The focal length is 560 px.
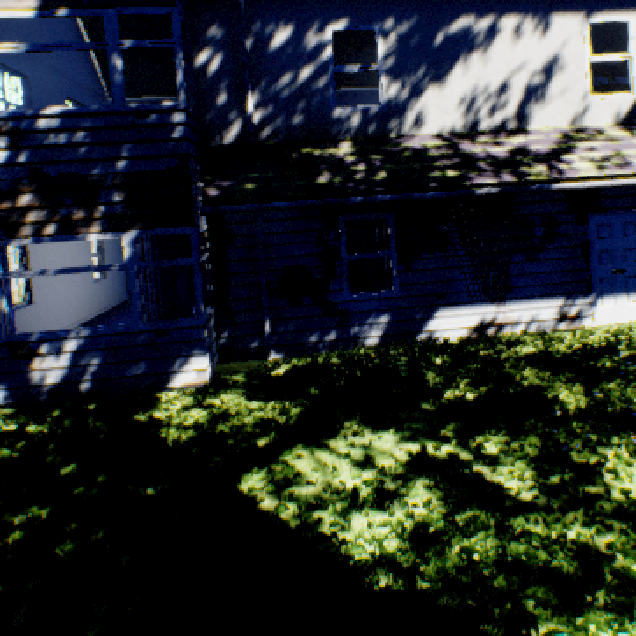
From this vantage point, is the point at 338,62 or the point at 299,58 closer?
the point at 299,58

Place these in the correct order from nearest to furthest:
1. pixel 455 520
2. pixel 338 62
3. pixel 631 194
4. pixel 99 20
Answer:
pixel 455 520
pixel 631 194
pixel 99 20
pixel 338 62

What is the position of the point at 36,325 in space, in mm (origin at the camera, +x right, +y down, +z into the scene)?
(-6399, 84, 13643)

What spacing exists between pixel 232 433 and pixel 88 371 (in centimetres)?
324

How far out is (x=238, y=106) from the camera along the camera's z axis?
9.90 metres

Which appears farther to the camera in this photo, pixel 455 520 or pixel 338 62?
pixel 338 62

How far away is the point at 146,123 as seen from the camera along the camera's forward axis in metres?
8.84

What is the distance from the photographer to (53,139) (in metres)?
8.84

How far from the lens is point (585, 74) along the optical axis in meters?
9.96

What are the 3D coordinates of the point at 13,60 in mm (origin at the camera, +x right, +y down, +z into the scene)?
(-6879, -5863, 12616)

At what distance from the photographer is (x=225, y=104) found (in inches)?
390

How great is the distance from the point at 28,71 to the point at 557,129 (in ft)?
40.1

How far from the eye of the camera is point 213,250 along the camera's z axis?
1039 centimetres

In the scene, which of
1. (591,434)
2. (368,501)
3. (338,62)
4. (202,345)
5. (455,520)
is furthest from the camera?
(338,62)

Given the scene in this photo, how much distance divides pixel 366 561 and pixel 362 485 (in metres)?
1.20

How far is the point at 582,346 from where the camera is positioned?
948 centimetres

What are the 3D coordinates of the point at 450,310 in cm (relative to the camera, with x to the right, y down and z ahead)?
(258, -18, 1076)

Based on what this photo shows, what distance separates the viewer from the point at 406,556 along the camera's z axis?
203 inches

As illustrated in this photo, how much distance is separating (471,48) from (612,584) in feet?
29.1

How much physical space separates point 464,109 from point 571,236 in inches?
129

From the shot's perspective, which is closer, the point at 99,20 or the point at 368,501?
the point at 368,501

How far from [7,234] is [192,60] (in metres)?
4.18

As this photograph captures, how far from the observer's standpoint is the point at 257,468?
22.0 ft
